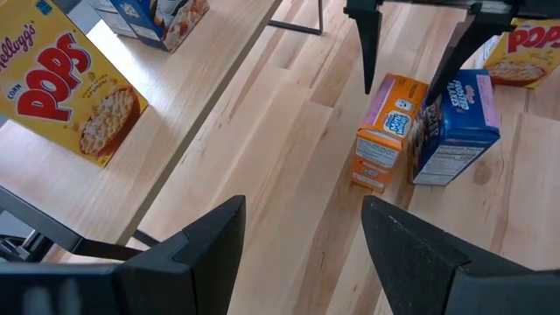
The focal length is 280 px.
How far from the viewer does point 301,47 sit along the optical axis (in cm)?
46.2

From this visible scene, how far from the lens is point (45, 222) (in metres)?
0.197

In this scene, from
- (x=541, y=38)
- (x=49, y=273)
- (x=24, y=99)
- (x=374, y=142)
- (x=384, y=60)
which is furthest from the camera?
(x=384, y=60)

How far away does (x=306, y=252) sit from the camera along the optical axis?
0.328 m

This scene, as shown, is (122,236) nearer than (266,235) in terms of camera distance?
Yes

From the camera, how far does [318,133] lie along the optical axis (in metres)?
0.390

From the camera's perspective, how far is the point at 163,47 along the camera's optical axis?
0.929 feet

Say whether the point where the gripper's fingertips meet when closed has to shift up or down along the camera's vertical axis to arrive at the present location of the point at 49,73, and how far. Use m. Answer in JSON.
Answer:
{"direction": "up", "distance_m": 0.076}

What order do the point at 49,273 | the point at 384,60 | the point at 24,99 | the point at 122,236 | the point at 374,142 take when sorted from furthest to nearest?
the point at 384,60, the point at 374,142, the point at 122,236, the point at 24,99, the point at 49,273

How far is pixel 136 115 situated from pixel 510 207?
1.315ft

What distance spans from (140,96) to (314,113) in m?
0.230

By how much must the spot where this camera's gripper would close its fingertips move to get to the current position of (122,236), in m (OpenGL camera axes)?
(-0.131, -0.039, -0.105)

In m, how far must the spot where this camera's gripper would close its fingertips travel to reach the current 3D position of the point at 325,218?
0.240

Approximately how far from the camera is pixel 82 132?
214 millimetres

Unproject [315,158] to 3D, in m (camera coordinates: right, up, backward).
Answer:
(0.044, 0.002, -0.375)

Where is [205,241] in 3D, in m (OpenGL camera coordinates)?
(-0.019, -0.020, -0.069)

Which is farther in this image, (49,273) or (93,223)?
(93,223)

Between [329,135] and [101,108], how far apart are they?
265mm

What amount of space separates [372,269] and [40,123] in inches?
12.63

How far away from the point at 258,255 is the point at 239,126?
0.603 feet

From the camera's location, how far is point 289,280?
31.8 centimetres

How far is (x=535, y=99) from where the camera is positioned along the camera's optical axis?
36.1cm

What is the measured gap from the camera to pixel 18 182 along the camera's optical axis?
249 millimetres

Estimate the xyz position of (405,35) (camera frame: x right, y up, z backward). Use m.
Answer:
(0.193, 0.194, -0.438)

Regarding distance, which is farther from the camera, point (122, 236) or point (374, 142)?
point (374, 142)

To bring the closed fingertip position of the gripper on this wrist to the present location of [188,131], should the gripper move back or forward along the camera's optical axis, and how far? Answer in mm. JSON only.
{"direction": "forward", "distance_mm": 136}

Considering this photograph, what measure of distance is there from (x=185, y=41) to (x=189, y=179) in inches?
7.17
